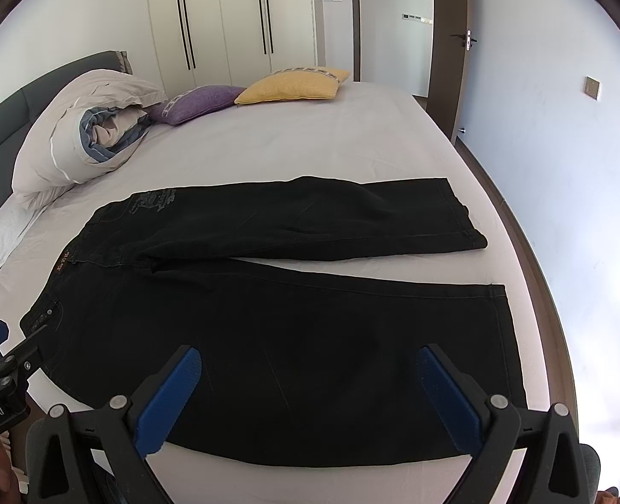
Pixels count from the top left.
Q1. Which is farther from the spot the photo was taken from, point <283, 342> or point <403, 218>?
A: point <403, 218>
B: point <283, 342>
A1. A

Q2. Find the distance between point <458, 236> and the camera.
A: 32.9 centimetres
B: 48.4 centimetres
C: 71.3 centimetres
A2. A

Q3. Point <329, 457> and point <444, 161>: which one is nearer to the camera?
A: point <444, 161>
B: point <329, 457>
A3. B

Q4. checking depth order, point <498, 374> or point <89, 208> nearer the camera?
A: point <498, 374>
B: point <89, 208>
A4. A

